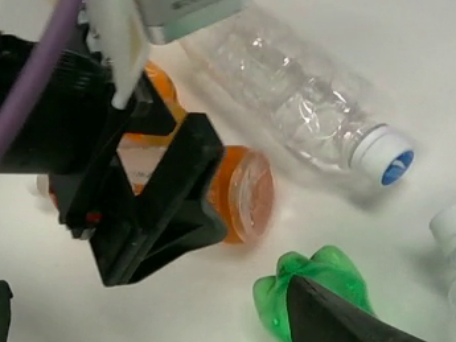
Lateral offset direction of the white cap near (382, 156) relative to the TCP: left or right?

right

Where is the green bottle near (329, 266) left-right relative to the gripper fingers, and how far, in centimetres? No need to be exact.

right 9 cm

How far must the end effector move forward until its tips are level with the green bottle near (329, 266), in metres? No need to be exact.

~0.08 m

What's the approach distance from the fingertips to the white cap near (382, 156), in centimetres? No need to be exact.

~13 cm

